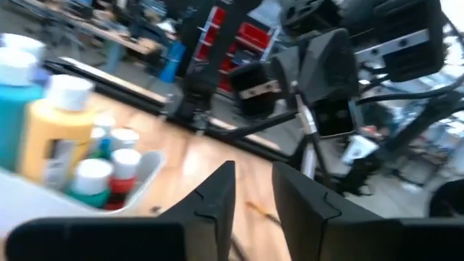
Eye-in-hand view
**Would tapping the blue bottle at (19,91) from the left move it closer to the middle of the image?**
yes

**To place a caption next to the blue bottle at (19,91) inside the gap between the blue bottle at (19,91) and the gripper, should it sit to the left or right of the blue bottle at (19,91)?**
right

